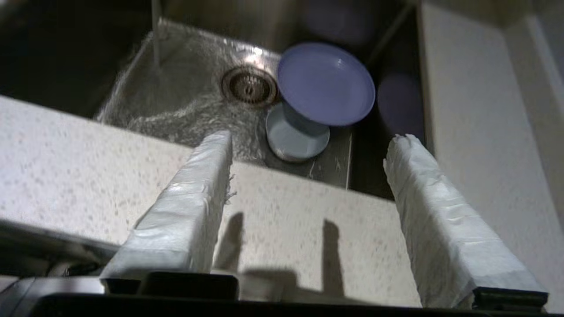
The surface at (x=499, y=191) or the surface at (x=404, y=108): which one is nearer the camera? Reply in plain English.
The surface at (x=499, y=191), I think.
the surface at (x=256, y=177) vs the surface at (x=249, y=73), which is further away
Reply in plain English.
That's the surface at (x=249, y=73).
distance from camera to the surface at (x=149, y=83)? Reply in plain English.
The camera is 537 millimeters from the surface at (x=149, y=83).
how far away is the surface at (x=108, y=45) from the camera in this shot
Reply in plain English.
It's about 484 millimeters away.
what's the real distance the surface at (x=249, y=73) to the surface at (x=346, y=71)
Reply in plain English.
Approximately 202 millimeters.
